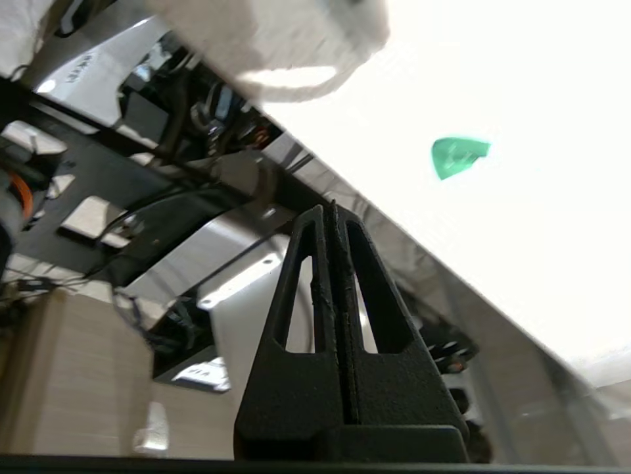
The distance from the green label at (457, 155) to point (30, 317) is 2020 millimetres.
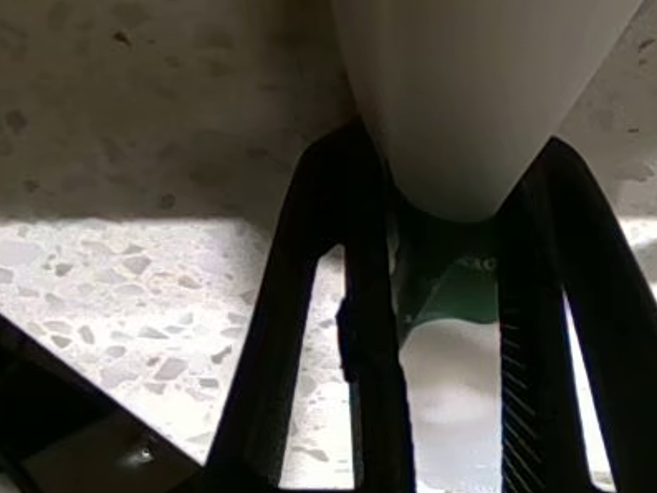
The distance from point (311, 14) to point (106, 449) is 284 millimetres.
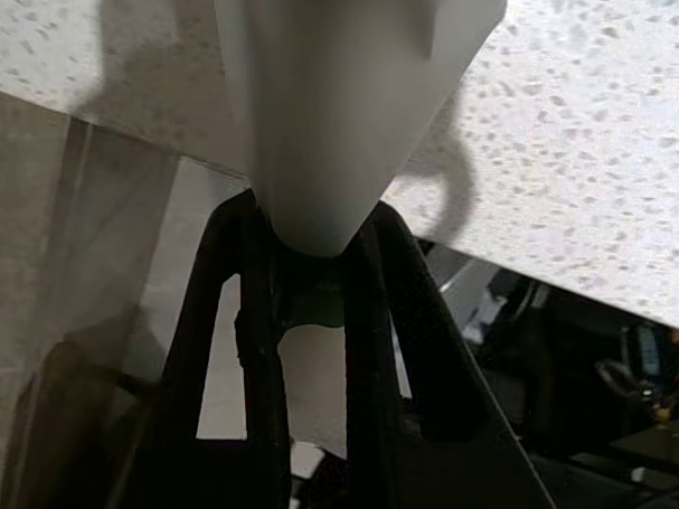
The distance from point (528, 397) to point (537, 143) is 858 millimetres.
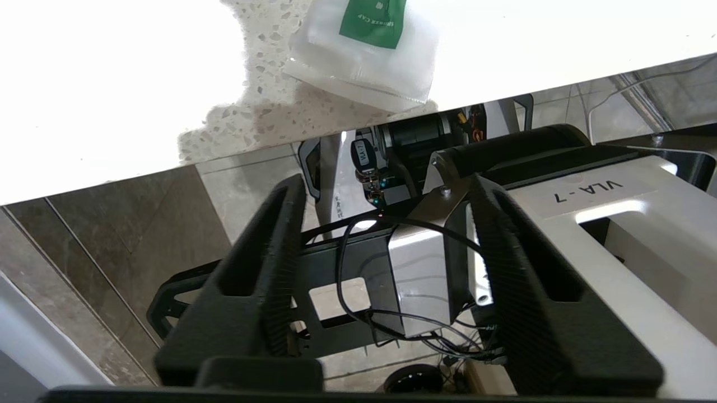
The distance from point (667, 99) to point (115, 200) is 1660 millimetres.
